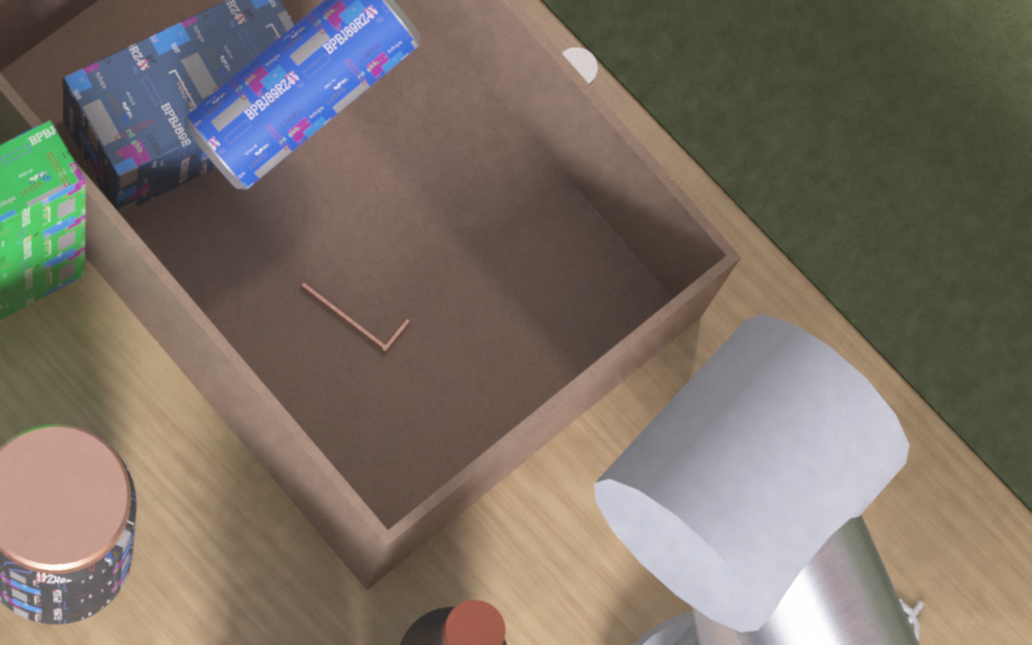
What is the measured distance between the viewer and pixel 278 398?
1.826 metres

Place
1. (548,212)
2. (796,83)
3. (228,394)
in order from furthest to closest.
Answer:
(796,83), (548,212), (228,394)

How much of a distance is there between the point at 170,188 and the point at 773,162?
2.618ft

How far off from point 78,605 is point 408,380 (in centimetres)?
24.1

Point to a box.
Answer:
(157,95)

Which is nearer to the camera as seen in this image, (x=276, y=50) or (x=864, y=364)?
(x=276, y=50)

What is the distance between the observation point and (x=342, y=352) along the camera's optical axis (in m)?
1.839

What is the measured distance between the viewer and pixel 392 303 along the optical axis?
6.074 feet

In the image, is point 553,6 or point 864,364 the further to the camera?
point 553,6

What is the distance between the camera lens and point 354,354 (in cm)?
184.0

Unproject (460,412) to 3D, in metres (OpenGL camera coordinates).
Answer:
(-0.032, -0.052, -1.838)

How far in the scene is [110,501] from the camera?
1656 mm

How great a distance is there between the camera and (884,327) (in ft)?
8.484

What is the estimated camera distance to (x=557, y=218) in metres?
1.880

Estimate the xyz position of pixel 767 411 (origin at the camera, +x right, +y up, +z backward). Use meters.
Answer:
(0.110, -0.039, -1.387)

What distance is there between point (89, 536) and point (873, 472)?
45.4 cm

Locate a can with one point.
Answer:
(299, 85)

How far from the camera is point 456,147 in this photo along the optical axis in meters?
1.884

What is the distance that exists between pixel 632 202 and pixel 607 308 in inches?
2.92
